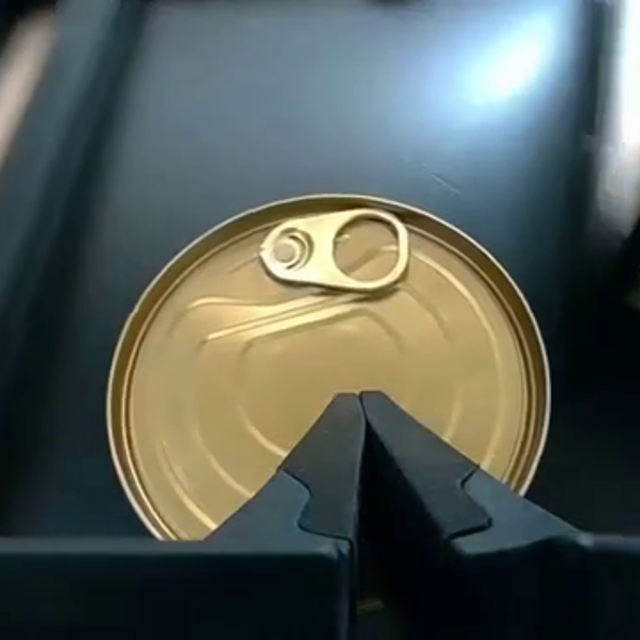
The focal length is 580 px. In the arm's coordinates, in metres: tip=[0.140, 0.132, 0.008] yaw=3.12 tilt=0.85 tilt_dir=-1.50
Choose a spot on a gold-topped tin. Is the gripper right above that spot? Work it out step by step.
Gold-topped tin: pixel (331, 363)
Where the gripper would land: (368, 445)
Offset right in the picture ≈ -0.006 m
Offset up in the picture ≈ 0.014 m
Picture right, in the arm's axes = (cos(yaw), sin(yaw)) = (cos(3.12), sin(3.12)) = (-1.000, 0.022)
Picture up, in the arm's axes = (-sin(yaw), cos(yaw)) = (-0.022, -1.000)
Move = offset right * picture right + offset up * picture up = -0.006 * (-1.000, 0.022) + 0.014 * (-0.022, -1.000) = (0.006, -0.014) m
New position = tip + move = (0.140, 0.132) + (0.006, -0.014) = (0.146, 0.118) m
Length of the move = sqrt(0.006^2 + (-0.014)^2) = 0.015 m
Lined up (within 0.02 m)? 0.015 < 0.02, so yes
